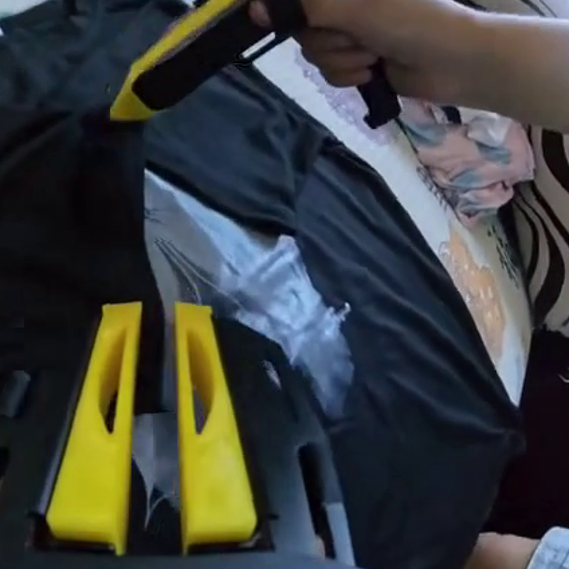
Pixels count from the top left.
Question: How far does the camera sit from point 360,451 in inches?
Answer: 10.3 inches.

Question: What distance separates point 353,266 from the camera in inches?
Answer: 12.6 inches.

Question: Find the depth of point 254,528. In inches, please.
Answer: 2.5 inches.

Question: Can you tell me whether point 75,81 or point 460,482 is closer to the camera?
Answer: Point 75,81.

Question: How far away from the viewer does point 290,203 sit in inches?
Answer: 11.1 inches.

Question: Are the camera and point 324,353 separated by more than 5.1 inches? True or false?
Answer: True.

